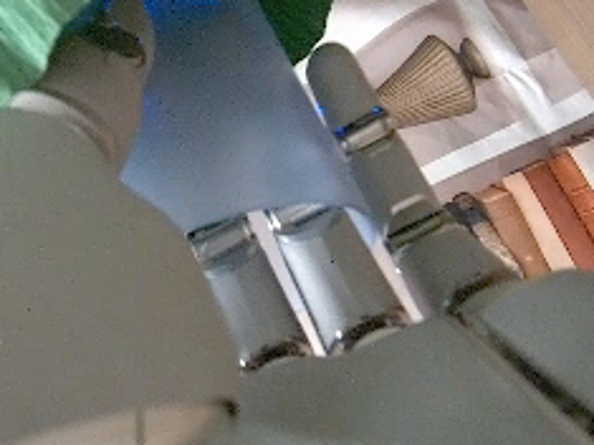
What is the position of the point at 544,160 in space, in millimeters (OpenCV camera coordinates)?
(186, -45, 493)

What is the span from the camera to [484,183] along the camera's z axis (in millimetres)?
500

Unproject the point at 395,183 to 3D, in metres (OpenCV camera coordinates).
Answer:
(0.019, -0.008, 0.127)

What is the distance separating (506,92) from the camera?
51.4cm

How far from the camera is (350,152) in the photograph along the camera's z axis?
13.3cm

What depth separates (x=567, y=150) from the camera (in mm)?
490

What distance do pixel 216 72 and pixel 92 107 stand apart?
4.3 centimetres

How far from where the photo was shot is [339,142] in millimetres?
133

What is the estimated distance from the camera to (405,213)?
0.405ft

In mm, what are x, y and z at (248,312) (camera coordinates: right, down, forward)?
(-10, 16, 110)

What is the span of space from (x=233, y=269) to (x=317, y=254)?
18 mm

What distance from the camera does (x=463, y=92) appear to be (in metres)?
0.527

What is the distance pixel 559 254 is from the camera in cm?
46.8

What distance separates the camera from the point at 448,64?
537mm
